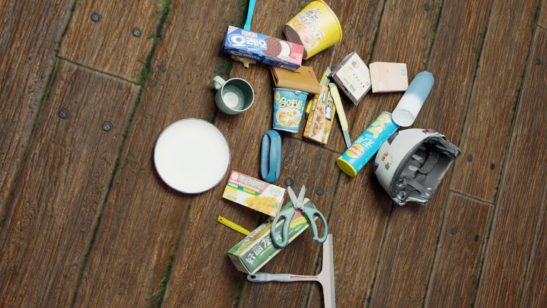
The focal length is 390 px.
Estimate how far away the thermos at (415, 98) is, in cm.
116.5
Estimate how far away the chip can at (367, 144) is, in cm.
115.2
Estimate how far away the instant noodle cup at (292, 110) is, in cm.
106.8
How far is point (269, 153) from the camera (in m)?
1.030
